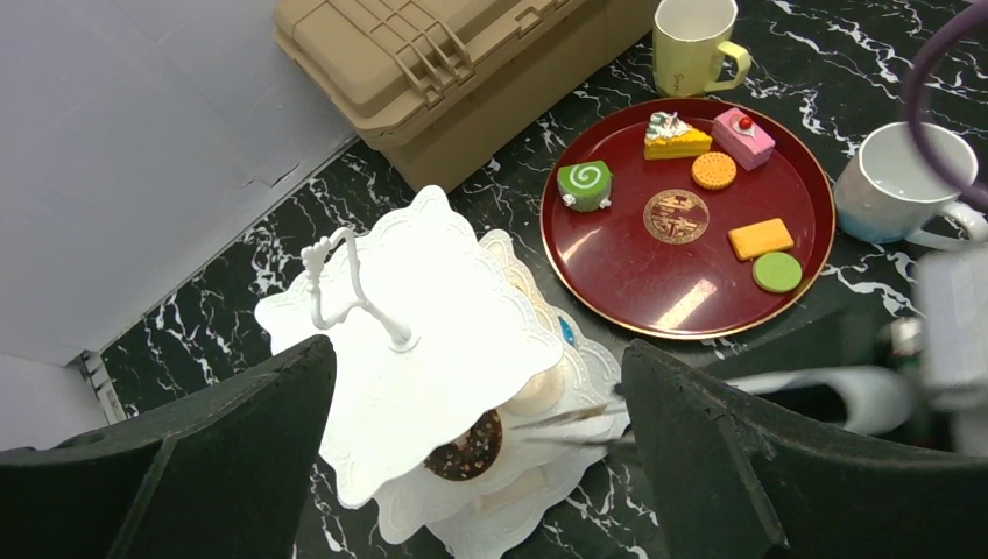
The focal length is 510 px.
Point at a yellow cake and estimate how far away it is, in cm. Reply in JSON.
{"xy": [674, 140], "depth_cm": 56.9}
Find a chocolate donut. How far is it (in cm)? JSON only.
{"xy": [461, 459], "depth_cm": 36.1}
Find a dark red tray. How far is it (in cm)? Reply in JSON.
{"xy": [677, 291], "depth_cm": 53.3}
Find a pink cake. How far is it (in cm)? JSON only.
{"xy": [746, 142], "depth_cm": 54.5}
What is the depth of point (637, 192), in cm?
58.9
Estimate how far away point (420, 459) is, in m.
0.270
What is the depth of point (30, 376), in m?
0.639
